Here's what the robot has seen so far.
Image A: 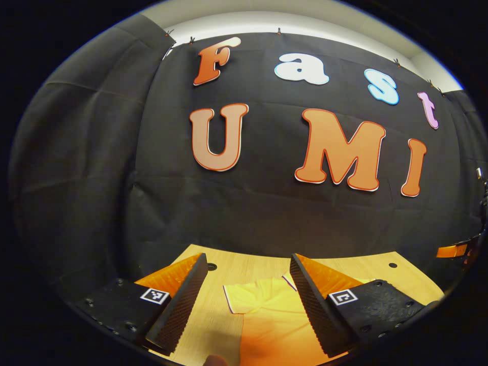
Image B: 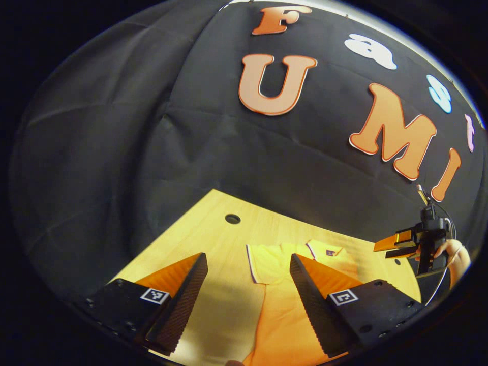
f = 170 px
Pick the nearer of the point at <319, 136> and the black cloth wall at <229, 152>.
the point at <319, 136>

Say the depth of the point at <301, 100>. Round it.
~46 cm

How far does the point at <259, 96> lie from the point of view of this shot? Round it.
~51 cm

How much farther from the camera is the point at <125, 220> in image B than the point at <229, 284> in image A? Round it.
13 cm

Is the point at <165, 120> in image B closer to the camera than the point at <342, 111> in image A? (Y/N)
N

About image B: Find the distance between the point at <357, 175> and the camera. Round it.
~47 cm

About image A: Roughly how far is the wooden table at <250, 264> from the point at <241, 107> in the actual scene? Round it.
~70 cm

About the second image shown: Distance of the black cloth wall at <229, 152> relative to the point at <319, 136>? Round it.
~34 cm

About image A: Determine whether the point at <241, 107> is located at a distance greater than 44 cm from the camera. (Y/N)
Y

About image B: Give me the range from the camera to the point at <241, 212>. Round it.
~57 cm

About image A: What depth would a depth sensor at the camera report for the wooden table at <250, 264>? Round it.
~56 cm

